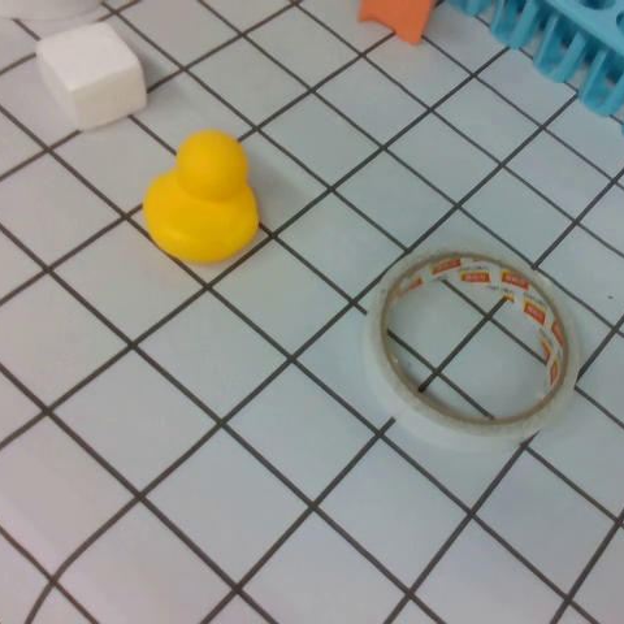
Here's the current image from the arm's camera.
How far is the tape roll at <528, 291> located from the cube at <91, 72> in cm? 21.2
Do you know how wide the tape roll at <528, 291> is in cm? 9.4
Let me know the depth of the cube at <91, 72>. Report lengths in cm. 33.8
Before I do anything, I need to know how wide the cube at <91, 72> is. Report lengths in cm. 4.1
